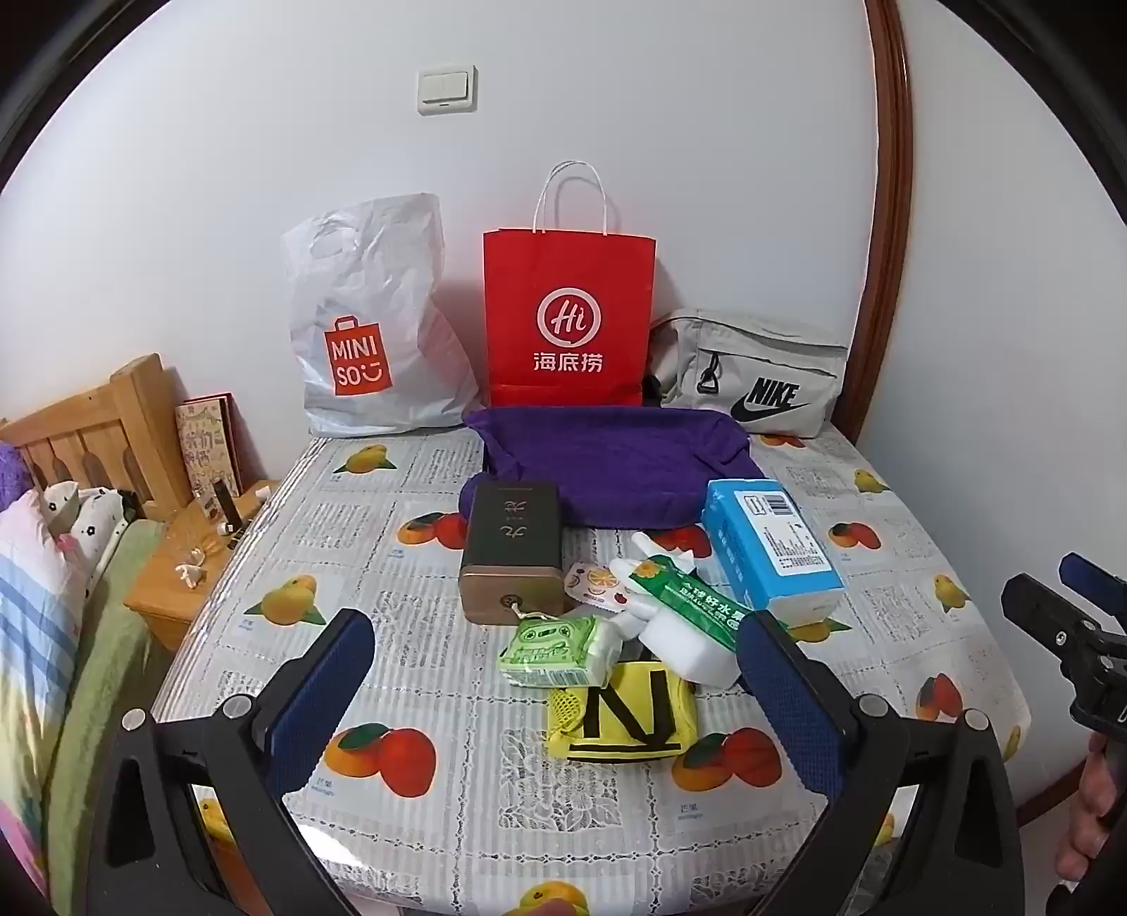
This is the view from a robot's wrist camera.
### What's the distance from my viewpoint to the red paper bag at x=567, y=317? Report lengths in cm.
~55.2 centimeters.

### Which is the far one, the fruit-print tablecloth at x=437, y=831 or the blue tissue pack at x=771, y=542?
The blue tissue pack.

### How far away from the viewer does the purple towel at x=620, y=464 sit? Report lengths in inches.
~21.2 inches.

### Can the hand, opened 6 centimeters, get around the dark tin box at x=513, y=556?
No.

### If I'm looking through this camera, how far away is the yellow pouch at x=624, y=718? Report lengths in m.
~0.267 meters.

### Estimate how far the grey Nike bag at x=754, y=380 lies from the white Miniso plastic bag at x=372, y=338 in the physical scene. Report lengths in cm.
~53.3 centimeters.

